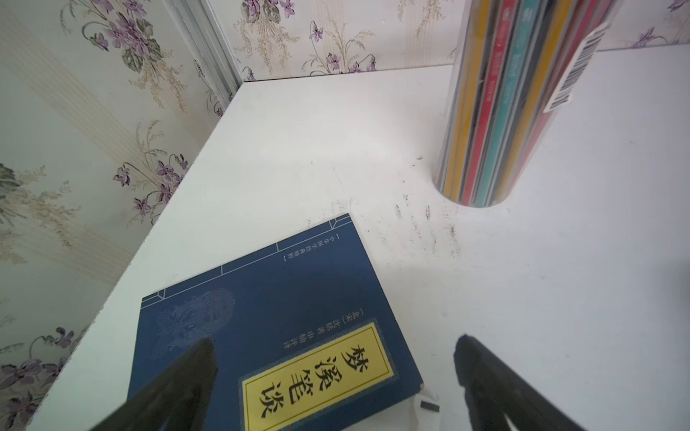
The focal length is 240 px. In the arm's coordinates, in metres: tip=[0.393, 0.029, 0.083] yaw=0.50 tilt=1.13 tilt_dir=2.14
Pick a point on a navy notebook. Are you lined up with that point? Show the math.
Navy notebook: at (291, 310)
Where the gripper would land if lowered straight down: (357, 370)
Error right in the image ≈ -0.047 m
Error up in the image ≈ 0.036 m
Image right, in the arm's axes = (cos(yaw), sin(yaw)) = (cos(0.50), sin(0.50)) = (0.878, 0.479)
Image up, in the arm's axes = (-sin(yaw), cos(yaw)) = (-0.479, 0.878)
Move = error right × image right + error up × image up = -0.047 × (0.878, 0.479) + 0.036 × (-0.479, 0.878) = (-0.059, 0.009) m
Target = tip + move = (0.393, 0.029) + (-0.059, 0.009) = (0.334, 0.038) m
Distance to move = √((-0.059)² + 0.009²) = 0.060 m
Lined up (within 0.02 m)? 0.060 ≥ 0.02, so no
